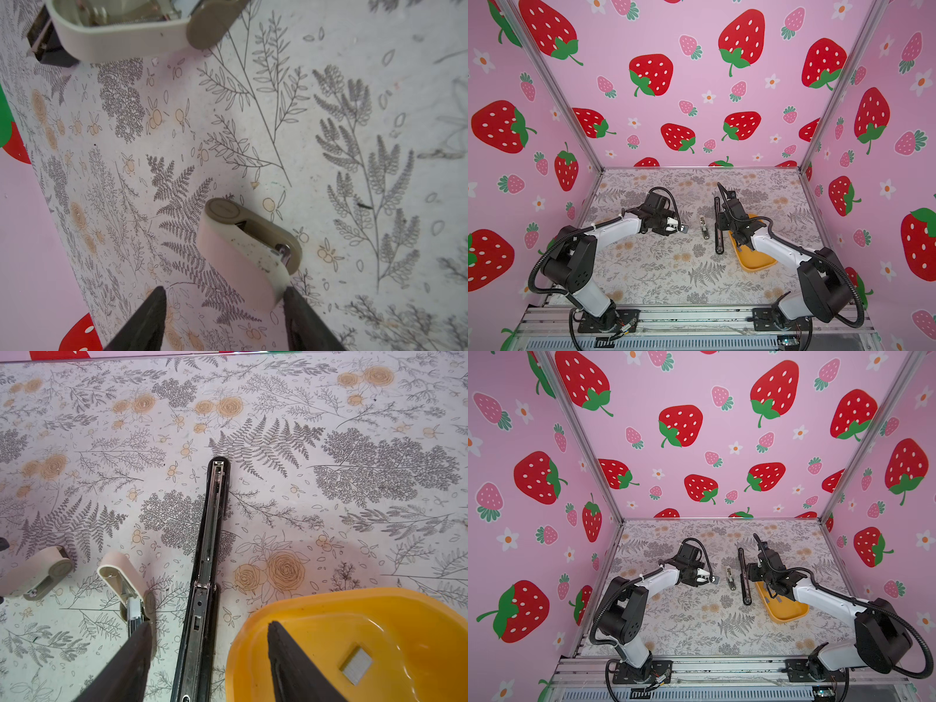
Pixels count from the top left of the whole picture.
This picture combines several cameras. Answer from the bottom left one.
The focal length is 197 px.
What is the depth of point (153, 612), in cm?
20.9
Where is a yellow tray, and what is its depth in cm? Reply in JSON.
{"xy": [327, 598], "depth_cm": 13.9}
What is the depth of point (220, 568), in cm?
22.2
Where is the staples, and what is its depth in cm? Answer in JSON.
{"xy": [355, 667], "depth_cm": 16.7}
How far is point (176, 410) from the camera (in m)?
0.315
